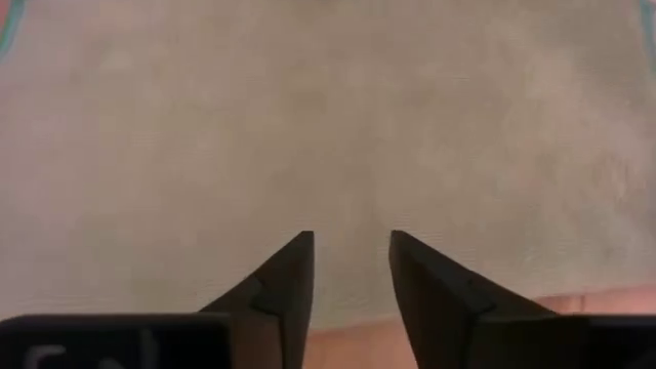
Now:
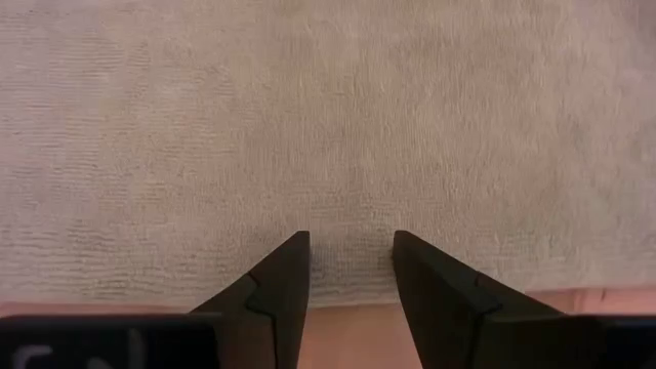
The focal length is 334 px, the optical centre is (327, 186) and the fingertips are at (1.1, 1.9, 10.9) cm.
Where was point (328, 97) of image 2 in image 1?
[339, 139]
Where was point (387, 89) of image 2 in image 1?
[391, 132]
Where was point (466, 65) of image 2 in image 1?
[457, 109]
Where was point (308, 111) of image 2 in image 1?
[321, 151]
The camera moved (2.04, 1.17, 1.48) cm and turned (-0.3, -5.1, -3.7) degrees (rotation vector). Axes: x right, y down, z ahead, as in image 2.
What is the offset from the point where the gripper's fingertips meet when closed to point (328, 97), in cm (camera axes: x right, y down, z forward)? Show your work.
Match in image 1: (339, 139)
Lens distortion: small
Without the rotation = (339, 139) rotated by (0.3, 5.1, 3.7) degrees = (372, 139)
Shift in x = 372 - 328 = 44 px
Pixels from centre = 372 - 327 = 45 px
Depth = (focal length * move right - pixels from centre * move ahead) / shift = (334 * 2.04 - 45 * 1.48) / 44 = (681.36 - 66.6) / 44 = 614.76 / 44 = 14.0 cm
Right of the camera = (x - centre x) * depth / focal length = (328 - 327) * 14.0 / 334 = 0.0 cm
Down from the camera = (y - centre y) * depth / focal length = (97 - 186) * 14.0 / 334 = -3.7 cm
From the fingertips = (right, down, depth) - fingertips = (0.0, -3.7, 14.0) - (1.1, 1.9, 10.9) = (-1.1, -5.6, 3.1) cm
Between the fingers? no
